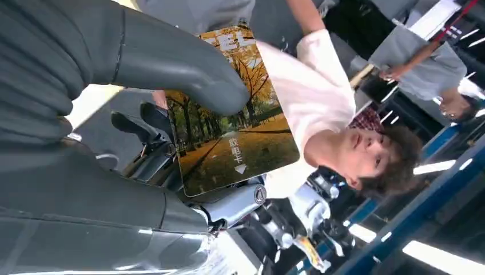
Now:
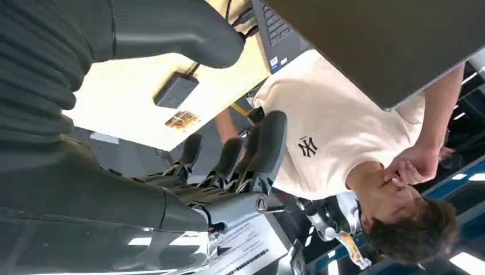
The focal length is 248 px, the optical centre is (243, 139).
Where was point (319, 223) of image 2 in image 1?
[276, 231]
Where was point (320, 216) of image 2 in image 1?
[275, 224]
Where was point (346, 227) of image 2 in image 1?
[303, 231]
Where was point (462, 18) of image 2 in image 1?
out of view
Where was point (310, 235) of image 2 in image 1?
[278, 249]
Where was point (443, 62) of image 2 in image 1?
out of view
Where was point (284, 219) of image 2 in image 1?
[250, 237]
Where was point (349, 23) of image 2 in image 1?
out of view
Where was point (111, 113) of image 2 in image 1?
out of view
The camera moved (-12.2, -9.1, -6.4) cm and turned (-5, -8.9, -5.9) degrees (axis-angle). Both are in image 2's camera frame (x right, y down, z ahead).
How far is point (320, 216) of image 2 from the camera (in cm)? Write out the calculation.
Match in image 1: (275, 224)
Lens distortion: small
Without the rotation = (275, 224) rotated by (5, 8.9, 5.9) degrees = (306, 207)
Disparity in x = 306 - 320 = -14 px
Pixels from centre = 306 - 243 = 63 px
Depth = (focal length × move right - pixels from centre × move ahead) / disparity = (248 × (-12.2) - 63 × (-6.4)) / (-14) = (-3025.6 - (-403.2)) / (-14) = -2622.4 / (-14) = 187.3 cm
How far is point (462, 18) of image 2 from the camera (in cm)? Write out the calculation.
Match in image 1: out of view, so can't triangulate
Depth ≈ 21.4 cm
